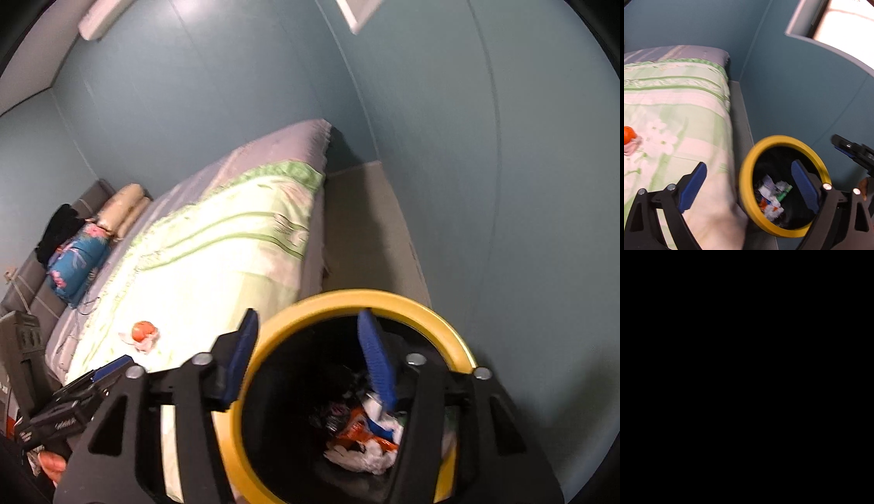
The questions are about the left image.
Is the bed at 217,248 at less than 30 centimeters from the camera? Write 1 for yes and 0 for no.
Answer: 0
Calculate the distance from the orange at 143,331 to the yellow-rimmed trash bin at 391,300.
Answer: about 48 centimeters
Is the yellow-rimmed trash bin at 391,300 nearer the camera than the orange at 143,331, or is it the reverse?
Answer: the yellow-rimmed trash bin
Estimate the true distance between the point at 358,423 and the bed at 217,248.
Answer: about 45 centimeters
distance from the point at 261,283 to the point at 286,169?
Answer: about 52 centimeters
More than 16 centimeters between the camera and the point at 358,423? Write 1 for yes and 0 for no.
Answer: 1
